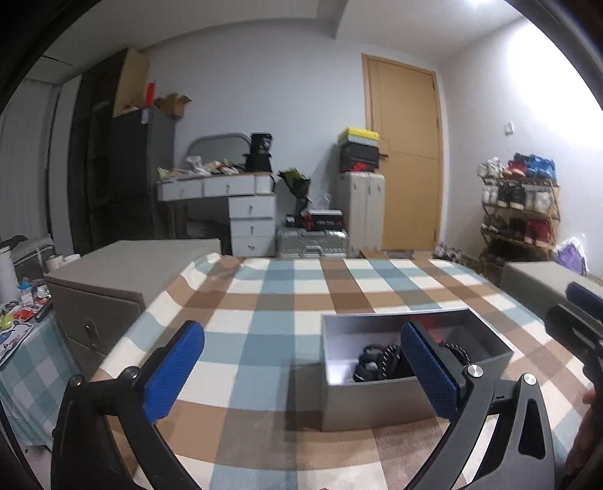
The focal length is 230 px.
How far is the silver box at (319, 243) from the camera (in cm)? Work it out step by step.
Actual size ~ 46.8 cm
Edges: (276, 243), (348, 243)
Size in the image = 348 - 276 = 72 px
Depth = focal length * actual size / size in the image = 230 * 46.8 / 72 = 149.5 cm
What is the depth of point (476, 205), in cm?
168.5
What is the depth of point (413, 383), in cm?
13.5
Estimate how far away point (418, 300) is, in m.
0.38
